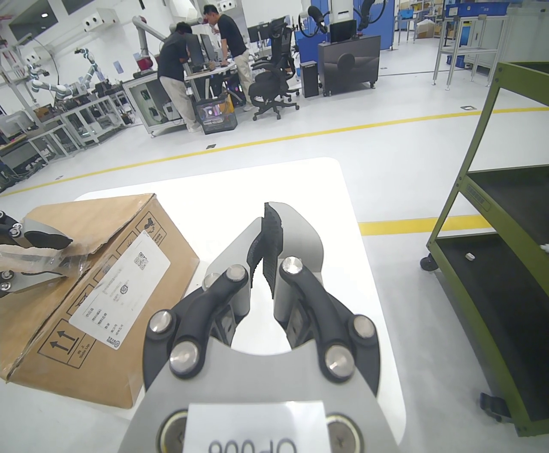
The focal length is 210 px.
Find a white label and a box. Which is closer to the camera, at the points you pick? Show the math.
White label: at (113, 306), depth: about 23.6 cm
Box: at (44, 353), depth: about 17.0 cm
Comparison: 17.0 < 23.6
Answer: box
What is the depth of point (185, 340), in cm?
6.3
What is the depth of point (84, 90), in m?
3.932
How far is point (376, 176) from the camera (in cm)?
145.2
